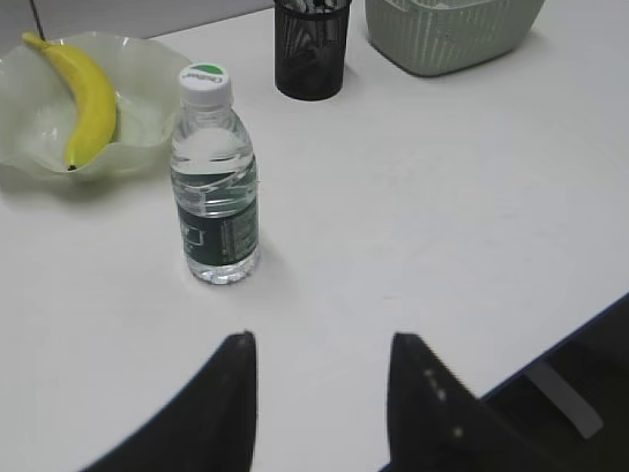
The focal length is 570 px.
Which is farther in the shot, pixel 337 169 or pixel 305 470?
pixel 337 169

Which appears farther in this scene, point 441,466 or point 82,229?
point 82,229

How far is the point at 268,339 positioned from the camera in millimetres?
414

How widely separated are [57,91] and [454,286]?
0.437 meters

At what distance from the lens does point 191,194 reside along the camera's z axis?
0.377 m

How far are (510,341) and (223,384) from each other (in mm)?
372

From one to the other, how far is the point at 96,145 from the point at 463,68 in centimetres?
43.8

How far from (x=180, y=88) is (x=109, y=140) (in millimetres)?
221

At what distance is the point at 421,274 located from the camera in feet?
1.525

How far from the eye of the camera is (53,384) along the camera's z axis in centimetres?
38.1

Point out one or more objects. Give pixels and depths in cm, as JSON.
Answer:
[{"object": "bottle", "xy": [215, 190], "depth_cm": 37.3}]

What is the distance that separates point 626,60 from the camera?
2.394 feet

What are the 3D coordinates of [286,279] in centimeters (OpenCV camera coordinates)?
(-2.2, 3.5, 45.3)

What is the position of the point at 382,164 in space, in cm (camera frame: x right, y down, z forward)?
(6.7, -7.1, 55.8)

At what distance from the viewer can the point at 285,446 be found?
36.2 cm

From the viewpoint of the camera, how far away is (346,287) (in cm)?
45.0

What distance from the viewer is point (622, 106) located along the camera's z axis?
25.76 inches
